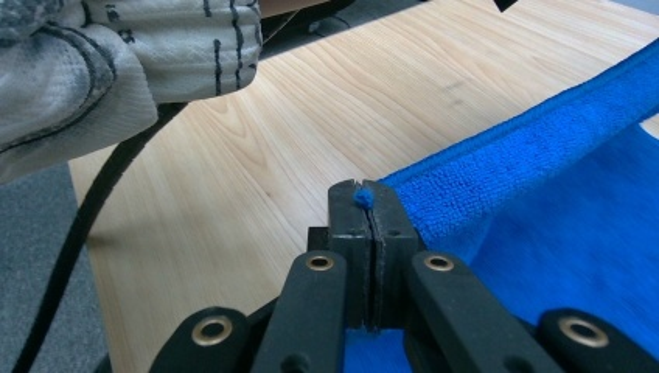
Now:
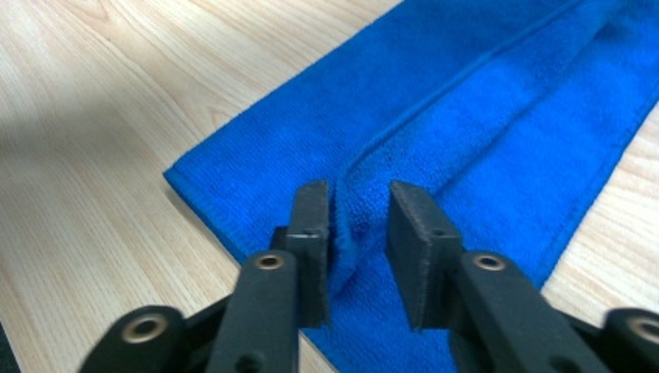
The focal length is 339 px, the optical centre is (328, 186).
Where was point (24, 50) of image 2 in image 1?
[187, 191]
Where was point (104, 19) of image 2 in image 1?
[262, 165]
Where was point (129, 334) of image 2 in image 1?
on the gripper
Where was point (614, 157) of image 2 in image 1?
out of view
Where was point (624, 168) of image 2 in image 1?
out of view
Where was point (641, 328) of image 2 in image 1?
on the gripper
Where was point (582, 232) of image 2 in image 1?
out of view
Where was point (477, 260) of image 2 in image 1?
on the gripper
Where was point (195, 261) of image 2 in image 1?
out of view
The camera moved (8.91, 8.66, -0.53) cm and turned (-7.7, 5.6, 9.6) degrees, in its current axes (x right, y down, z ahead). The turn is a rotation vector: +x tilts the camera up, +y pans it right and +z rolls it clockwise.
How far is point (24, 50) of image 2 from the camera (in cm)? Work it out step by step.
In image 1: (187, 191)
Lens distortion: small
Without the rotation = (187, 191) rotated by (7.7, -5.6, -9.6) degrees = (145, 172)
Parallax in y = 172 - 50 = 122 px
Pixels from centre = 172 - 186 = -14 px
Depth = (focal length * move down - pixels from centre * move ahead) / parallax = (339 * 8.66 - (-14) * (-0.53)) / 122 = (2935.74 - 7.42) / 122 = 2928.32 / 122 = 24.0 cm
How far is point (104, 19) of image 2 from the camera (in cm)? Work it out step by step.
In image 1: (262, 165)
Lens distortion: small
Without the rotation = (262, 165) rotated by (7.7, -5.6, -9.6) degrees = (219, 132)
Parallax in x = 219 - 104 = 115 px
Pixels from centre = 219 - 328 = -109 px
Depth = (focal length * move right - pixels from centre * move ahead) / parallax = (339 * 8.91 - (-109) * (-0.53)) / 115 = (3020.49 - 57.77) / 115 = 2962.72 / 115 = 25.8 cm
